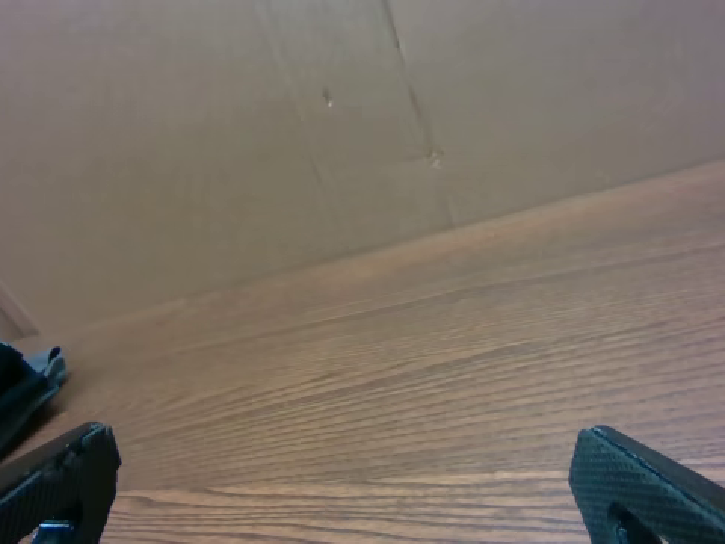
What distance is point (680, 73) from the camera at?
1. 0.782m
2. 0.502m
Answer: 2
What is the depth value of point (0, 170)?
1. 0.740m
2. 1.383m
3. 2.582m
Answer: 1
Who is nearer to the camera, point (617, 73) or point (200, 298)?
1. point (200, 298)
2. point (617, 73)
Answer: 2
whether point (245, 166) is farther from the viewer than point (426, 366)
1. Yes
2. No
Answer: 1
